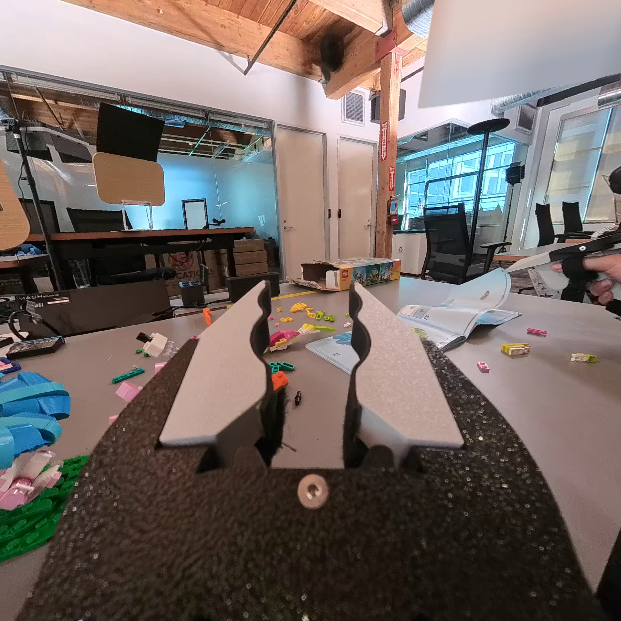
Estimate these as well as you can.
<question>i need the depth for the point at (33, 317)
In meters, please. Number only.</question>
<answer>0.431</answer>
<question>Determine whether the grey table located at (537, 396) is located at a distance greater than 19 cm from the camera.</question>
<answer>yes</answer>
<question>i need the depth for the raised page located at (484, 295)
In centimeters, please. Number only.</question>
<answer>45.7</answer>
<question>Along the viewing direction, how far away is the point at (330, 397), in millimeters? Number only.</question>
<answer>260</answer>
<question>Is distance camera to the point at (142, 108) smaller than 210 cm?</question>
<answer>no</answer>
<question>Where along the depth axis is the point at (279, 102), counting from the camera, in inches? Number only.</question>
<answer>151.2</answer>
